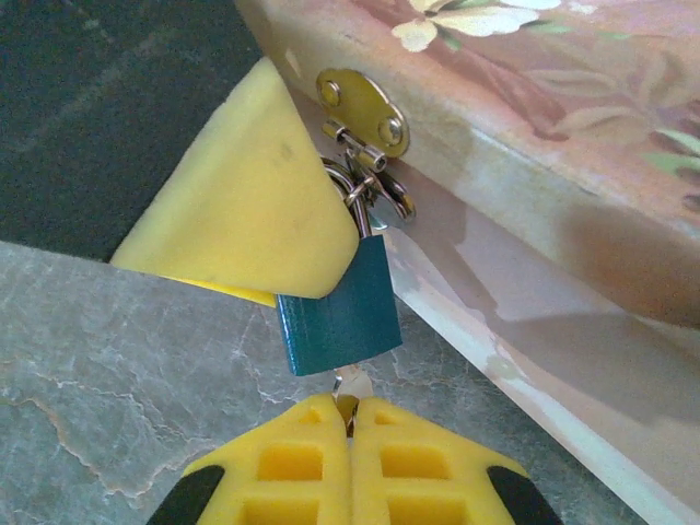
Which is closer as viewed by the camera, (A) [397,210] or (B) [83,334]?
(A) [397,210]

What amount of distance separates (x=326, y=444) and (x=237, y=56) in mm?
61

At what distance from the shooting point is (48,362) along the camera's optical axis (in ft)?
0.78

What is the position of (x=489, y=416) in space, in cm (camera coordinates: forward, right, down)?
(16.0, 5.1, 5.9)

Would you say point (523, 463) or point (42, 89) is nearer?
point (42, 89)

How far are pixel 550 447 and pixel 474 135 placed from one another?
13.5 cm

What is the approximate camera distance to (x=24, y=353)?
0.24 meters

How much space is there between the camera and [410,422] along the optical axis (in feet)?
0.26

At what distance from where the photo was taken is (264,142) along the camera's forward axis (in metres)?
0.06

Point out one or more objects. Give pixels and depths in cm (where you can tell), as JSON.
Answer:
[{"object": "key", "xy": [352, 386], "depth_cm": 9.4}, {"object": "grey marbled table", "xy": [120, 372], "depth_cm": 21.9}, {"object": "small teal-blue padlock", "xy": [339, 315], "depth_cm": 8.7}, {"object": "pink picture-printed tin", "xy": [547, 98]}]

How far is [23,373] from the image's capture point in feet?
0.79

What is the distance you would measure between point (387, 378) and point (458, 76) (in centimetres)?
13.6

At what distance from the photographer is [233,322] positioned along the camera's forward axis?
209 mm

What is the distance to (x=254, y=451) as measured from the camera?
6.9 centimetres

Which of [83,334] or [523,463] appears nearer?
[523,463]

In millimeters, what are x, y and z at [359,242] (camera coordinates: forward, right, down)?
(86, 1, -3)

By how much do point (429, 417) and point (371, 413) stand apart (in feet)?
0.31

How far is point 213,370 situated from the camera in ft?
0.67
